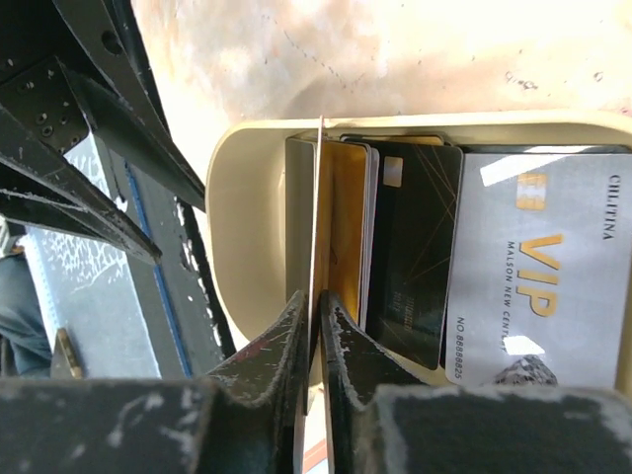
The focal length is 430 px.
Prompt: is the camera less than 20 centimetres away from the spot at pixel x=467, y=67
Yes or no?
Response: Yes

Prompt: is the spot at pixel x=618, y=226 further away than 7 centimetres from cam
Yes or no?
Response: Yes

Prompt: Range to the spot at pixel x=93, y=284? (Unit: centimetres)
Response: 48.6

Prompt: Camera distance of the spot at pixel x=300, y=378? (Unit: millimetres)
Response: 97

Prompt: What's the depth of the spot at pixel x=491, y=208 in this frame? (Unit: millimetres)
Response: 137

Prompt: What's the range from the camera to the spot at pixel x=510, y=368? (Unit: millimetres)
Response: 142

